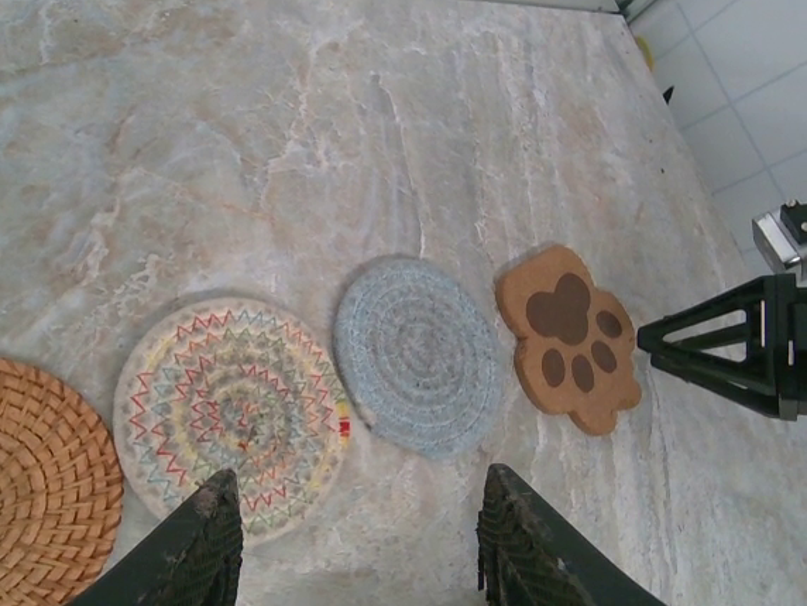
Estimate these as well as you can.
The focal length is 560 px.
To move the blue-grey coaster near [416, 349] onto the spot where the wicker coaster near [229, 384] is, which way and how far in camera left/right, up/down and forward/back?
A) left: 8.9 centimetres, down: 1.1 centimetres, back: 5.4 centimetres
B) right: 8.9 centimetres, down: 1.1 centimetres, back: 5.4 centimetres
A

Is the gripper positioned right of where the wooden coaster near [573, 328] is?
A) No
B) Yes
A

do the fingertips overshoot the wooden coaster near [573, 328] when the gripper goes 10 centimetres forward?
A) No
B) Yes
A

